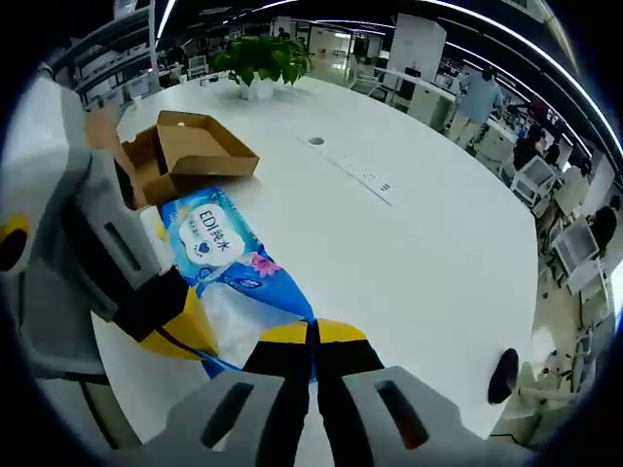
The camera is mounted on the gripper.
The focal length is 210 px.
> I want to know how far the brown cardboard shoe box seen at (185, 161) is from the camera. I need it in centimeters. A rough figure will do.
23 centimeters.
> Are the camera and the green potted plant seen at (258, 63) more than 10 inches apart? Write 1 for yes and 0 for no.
1
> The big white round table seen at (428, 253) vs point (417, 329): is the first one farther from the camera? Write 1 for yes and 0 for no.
1
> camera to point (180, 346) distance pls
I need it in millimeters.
88 millimeters.
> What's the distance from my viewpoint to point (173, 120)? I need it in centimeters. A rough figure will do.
39 centimeters.
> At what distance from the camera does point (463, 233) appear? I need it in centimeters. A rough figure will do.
34 centimeters.
